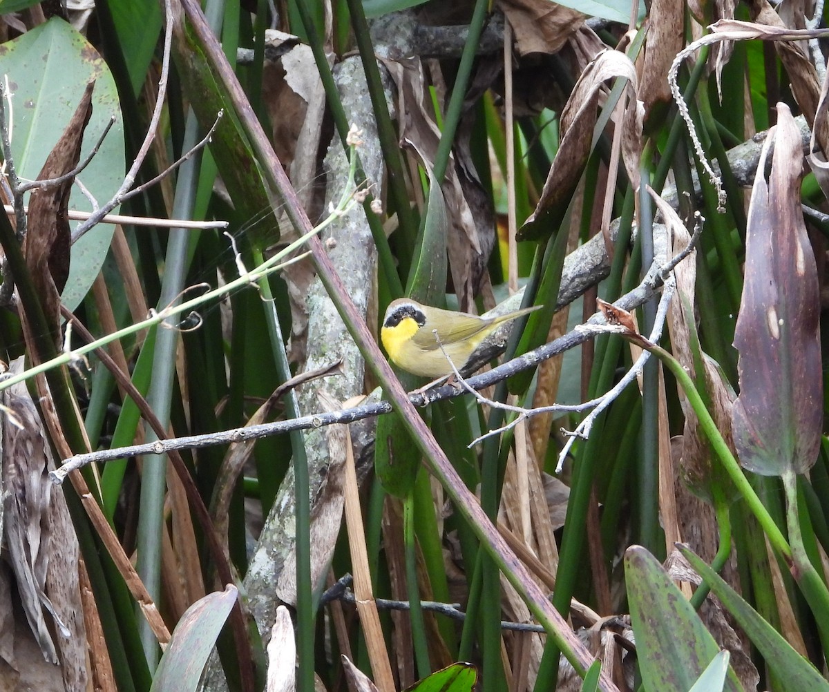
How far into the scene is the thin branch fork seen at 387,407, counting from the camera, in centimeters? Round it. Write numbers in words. eighty-two centimetres
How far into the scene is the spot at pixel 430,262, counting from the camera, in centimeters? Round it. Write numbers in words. eighty-three centimetres
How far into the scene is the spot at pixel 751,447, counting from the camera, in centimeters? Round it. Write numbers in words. sixty-nine centimetres
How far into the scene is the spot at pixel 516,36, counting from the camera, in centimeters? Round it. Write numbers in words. one hundred nine centimetres
